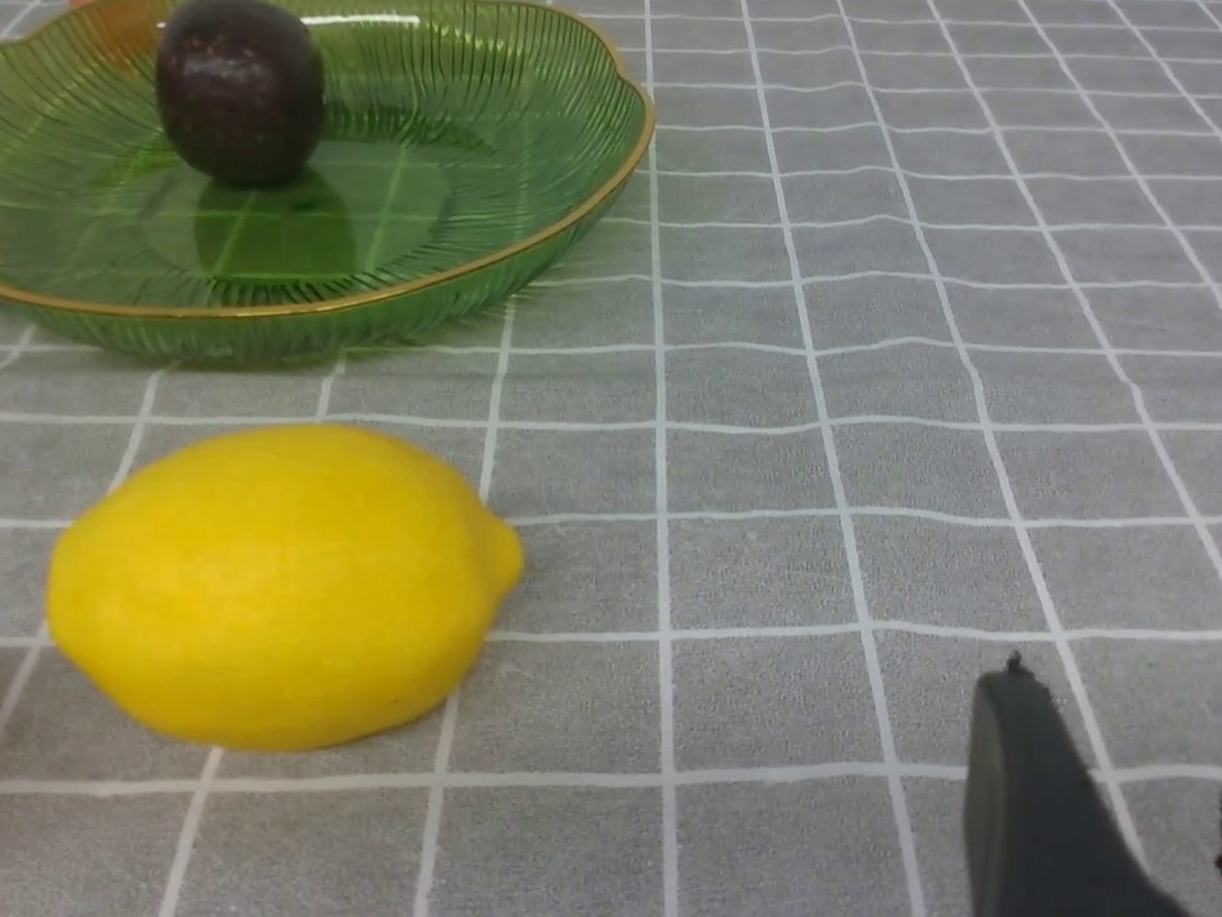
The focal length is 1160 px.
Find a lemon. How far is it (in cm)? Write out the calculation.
Location: (283, 579)
Edges: (285, 426), (285, 750)
Size in the image = 750 - 426 = 324 px
Real size: about 6.4 cm
Depth = focal length * real size / size in the image = 1160 * 6.4 / 324 = 22.9 cm
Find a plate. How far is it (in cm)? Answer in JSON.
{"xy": [32, 189], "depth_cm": 40.2}
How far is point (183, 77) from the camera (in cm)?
37.3
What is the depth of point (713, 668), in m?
0.26
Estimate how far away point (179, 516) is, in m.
0.22
